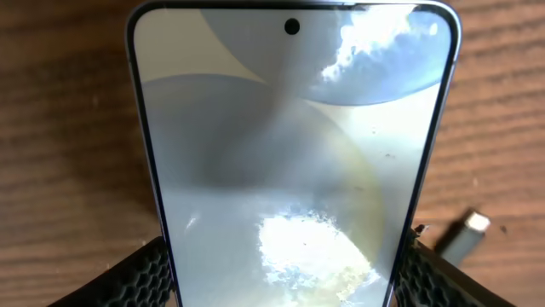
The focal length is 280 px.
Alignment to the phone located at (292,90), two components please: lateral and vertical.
Just 0.6 cm to the right and 5.6 cm up.
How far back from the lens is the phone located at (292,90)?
The camera is 6.7 cm from the phone located at (292,90).
